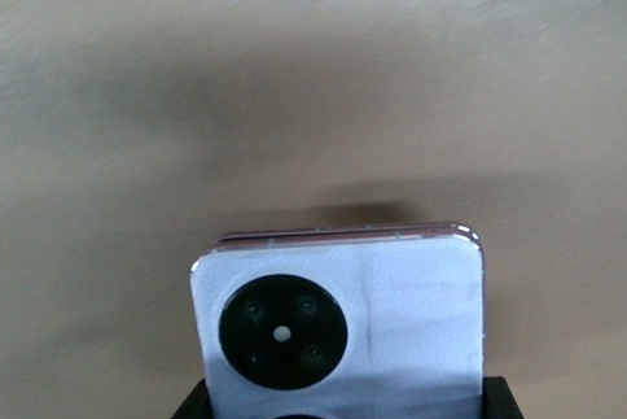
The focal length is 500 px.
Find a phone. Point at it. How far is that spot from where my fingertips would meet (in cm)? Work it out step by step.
Where the fingertips would meet: at (353, 392), depth ≈ 16.4 cm
Phone: at (341, 336), depth ≈ 12.8 cm
Ahead = object depth - fingertip depth = 12.8 - 16.4 = -3.6 cm
Right of the fingertips ≈ -0.1 cm
Down from the fingertips ≈ -2.7 cm
Straight-line distance = √(ahead² + right² + down²) = √((-3.6)² + (-0.1)² + (-2.7)²) = 4.5 cm
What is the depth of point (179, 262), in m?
0.167
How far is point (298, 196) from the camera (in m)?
0.161
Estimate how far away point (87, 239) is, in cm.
16.3
